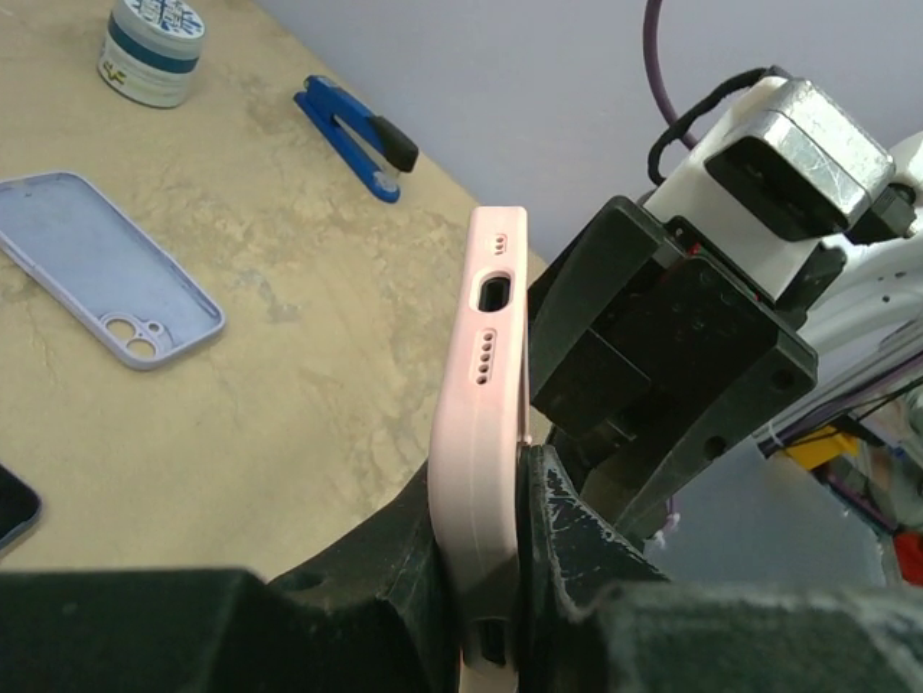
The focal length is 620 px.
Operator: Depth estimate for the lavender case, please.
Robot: Roughly 39.5cm
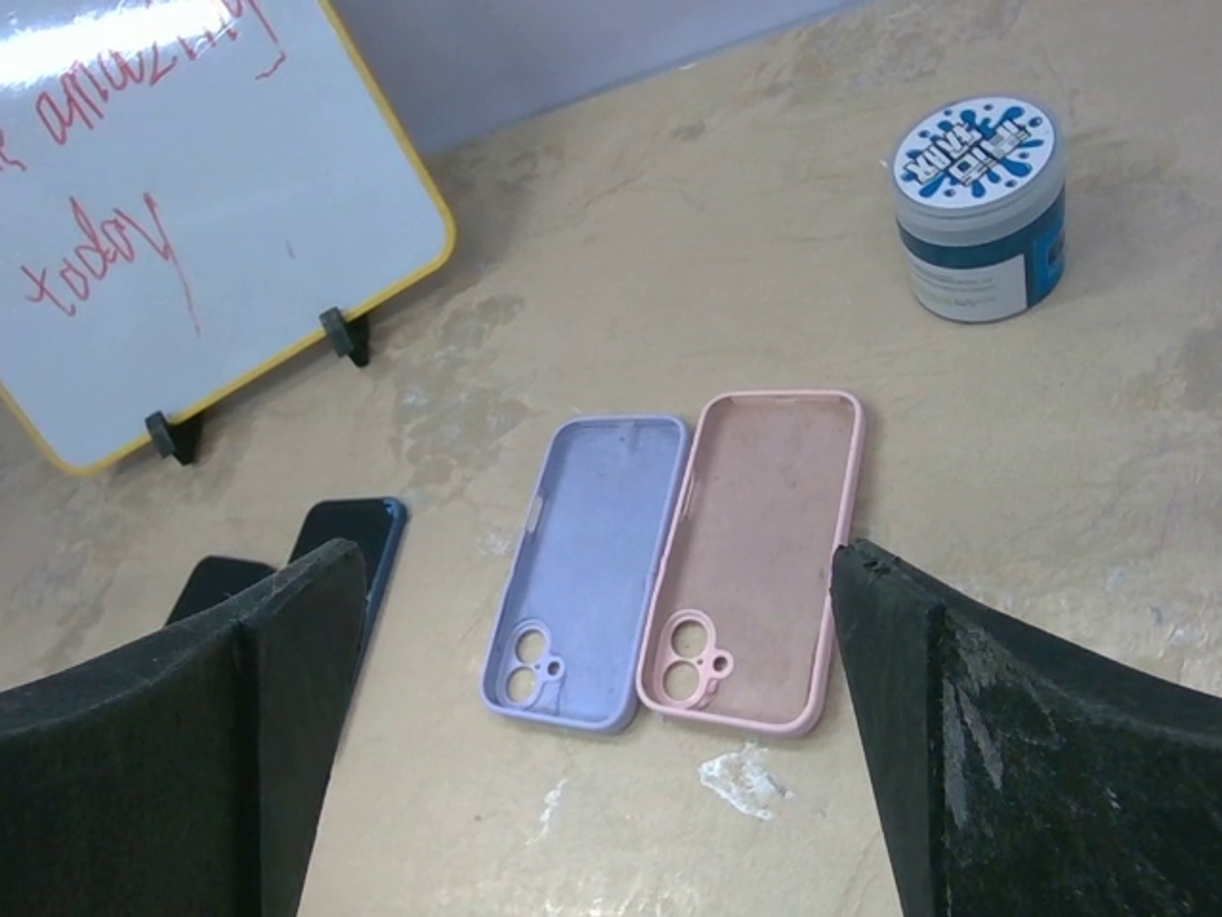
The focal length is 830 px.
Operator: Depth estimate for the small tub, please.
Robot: Roughly 31.8cm
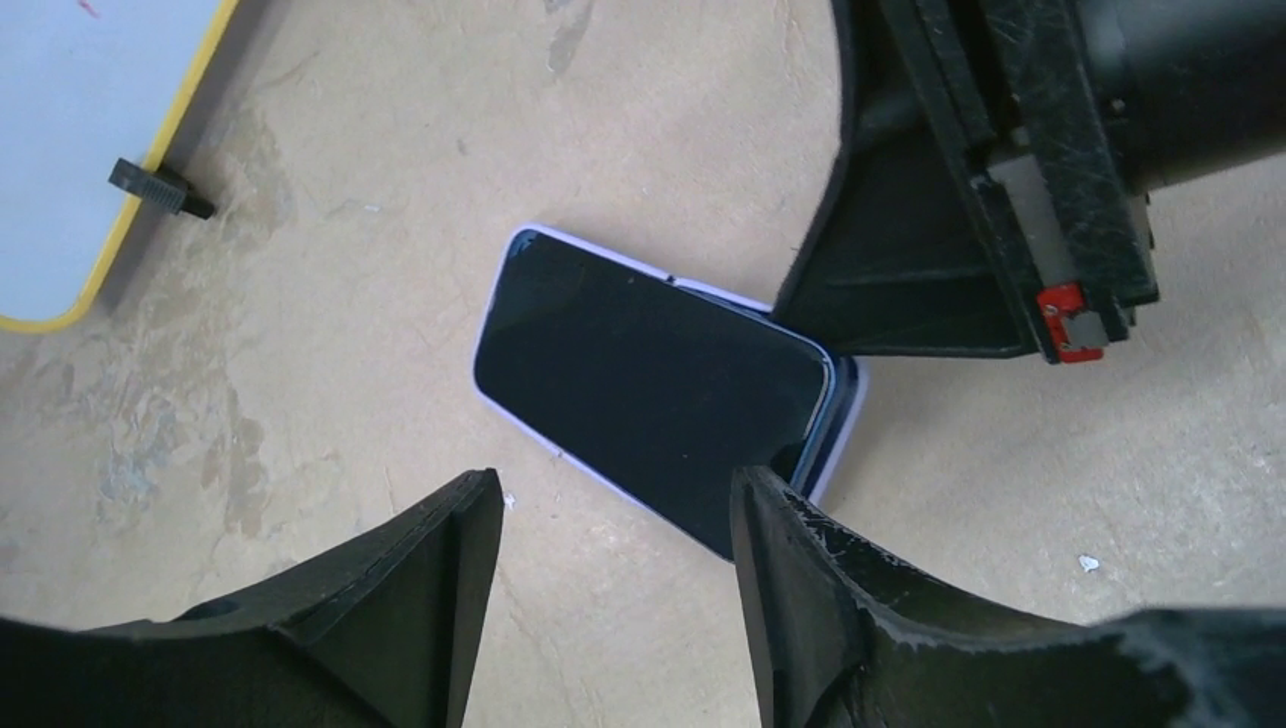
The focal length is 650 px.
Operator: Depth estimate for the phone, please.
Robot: Roughly 21.8cm
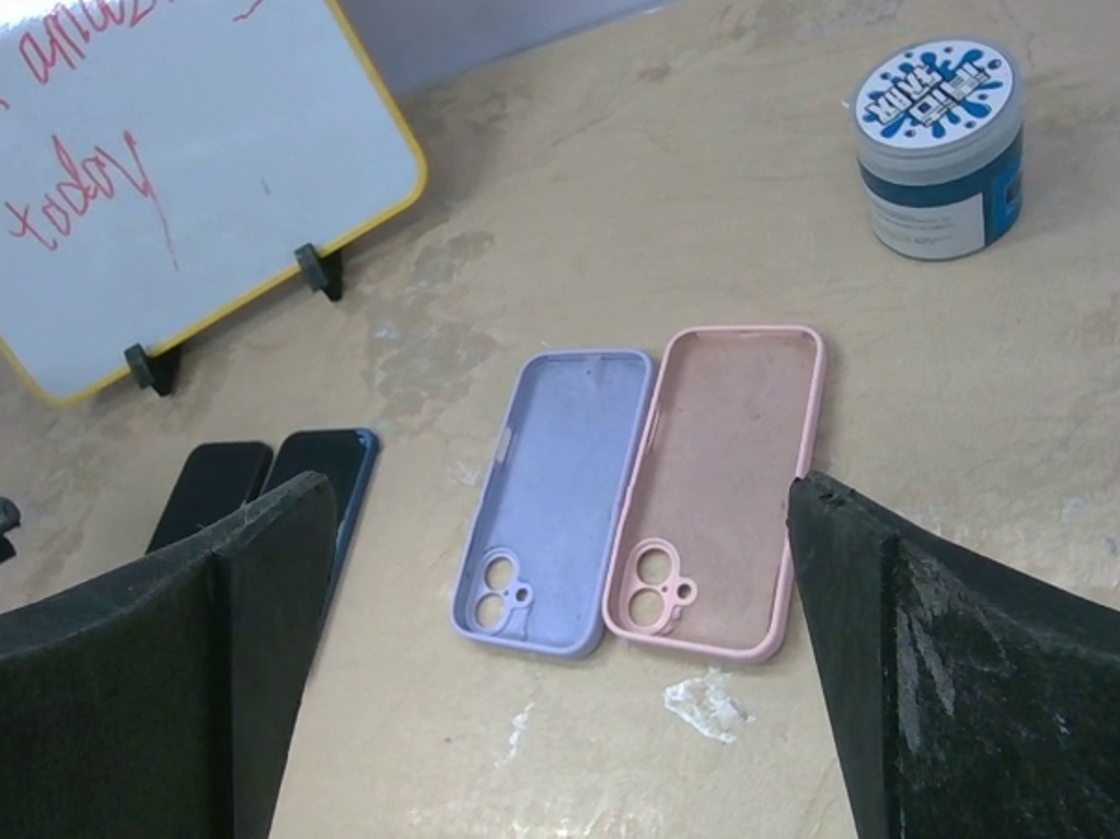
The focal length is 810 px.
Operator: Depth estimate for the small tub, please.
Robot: Roughly 31.1cm
